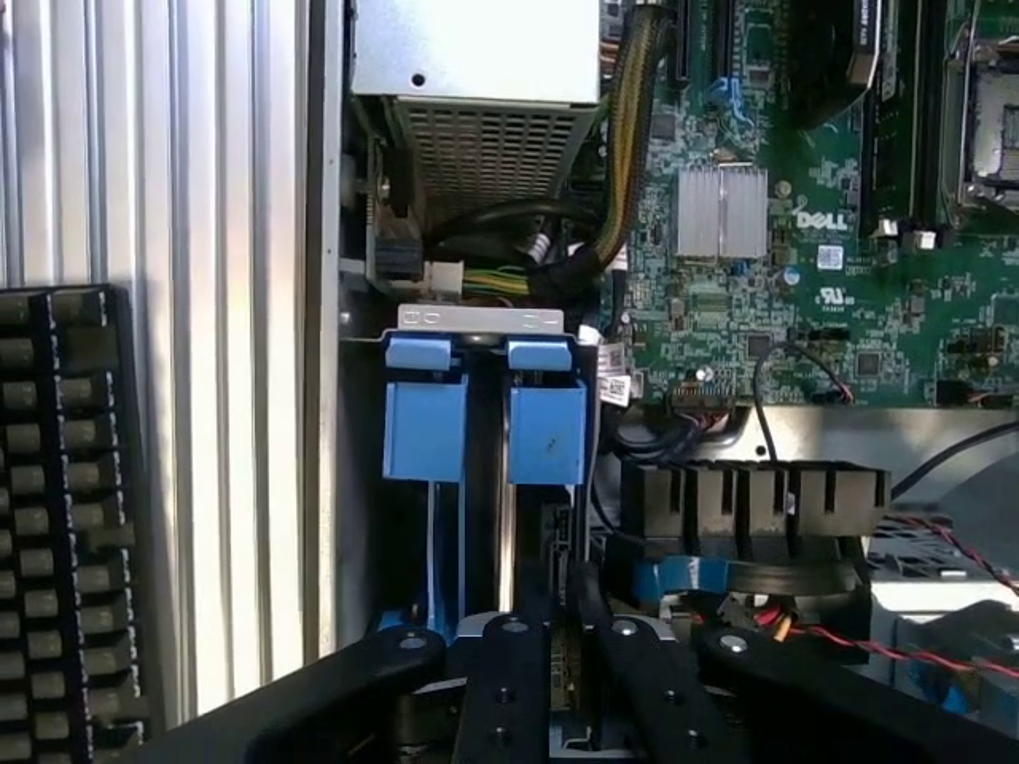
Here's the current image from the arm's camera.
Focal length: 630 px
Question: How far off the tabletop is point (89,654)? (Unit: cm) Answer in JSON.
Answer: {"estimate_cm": 3.7}

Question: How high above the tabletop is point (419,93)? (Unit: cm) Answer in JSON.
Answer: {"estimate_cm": 16.7}

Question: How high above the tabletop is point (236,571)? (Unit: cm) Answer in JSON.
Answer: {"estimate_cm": 0.0}

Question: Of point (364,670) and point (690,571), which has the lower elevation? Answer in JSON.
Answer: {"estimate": "point (690,571)"}

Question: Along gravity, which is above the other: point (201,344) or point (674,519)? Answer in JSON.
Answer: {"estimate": "point (674,519)"}

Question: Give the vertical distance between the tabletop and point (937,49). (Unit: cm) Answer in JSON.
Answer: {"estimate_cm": 1.5}

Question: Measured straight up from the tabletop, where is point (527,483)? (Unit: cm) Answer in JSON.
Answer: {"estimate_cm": 15.1}

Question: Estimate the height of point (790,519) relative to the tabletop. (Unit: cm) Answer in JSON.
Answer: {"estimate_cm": 8.9}

